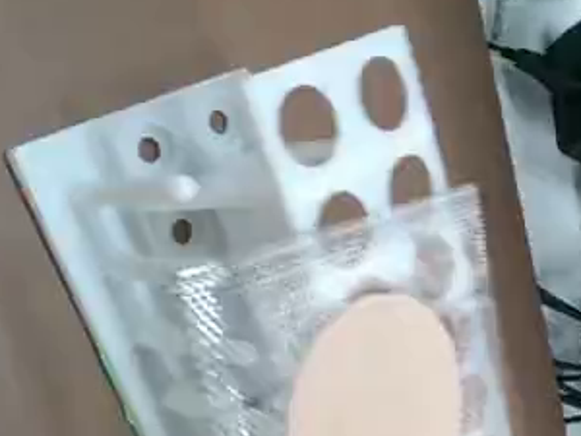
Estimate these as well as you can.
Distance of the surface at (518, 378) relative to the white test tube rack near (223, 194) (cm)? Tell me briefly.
roughly 28.2 centimetres
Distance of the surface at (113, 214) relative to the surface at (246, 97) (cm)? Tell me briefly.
roughly 9.5 centimetres
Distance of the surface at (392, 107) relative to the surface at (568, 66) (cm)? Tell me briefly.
roughly 23.5 centimetres
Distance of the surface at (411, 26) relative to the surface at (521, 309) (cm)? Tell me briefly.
roughly 18.3 centimetres
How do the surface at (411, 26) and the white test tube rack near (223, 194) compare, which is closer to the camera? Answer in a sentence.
The white test tube rack near (223, 194) is the nearer one.
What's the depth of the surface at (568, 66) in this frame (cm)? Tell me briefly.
Somewhere near 44.2 centimetres.
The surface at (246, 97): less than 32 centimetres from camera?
Yes.
